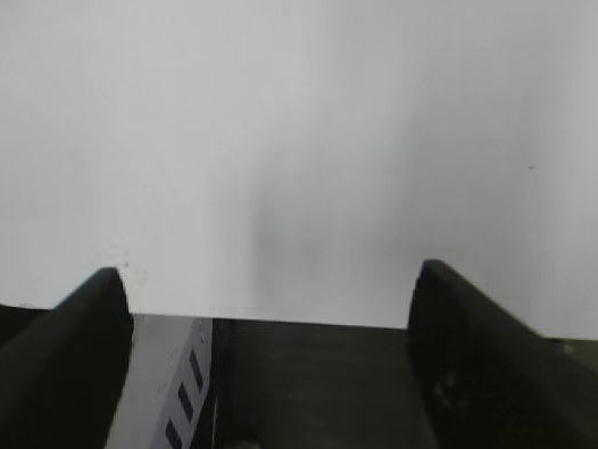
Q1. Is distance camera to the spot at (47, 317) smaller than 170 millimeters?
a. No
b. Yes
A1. b

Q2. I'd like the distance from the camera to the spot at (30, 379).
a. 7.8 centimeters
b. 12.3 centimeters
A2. a

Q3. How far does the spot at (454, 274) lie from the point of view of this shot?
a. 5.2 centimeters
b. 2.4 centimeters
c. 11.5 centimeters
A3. c

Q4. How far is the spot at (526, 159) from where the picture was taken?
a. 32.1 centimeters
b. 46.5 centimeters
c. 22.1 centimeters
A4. c

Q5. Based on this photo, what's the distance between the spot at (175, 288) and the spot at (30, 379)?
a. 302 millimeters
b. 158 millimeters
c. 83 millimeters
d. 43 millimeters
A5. b

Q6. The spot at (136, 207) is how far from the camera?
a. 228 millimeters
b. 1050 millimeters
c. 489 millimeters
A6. a

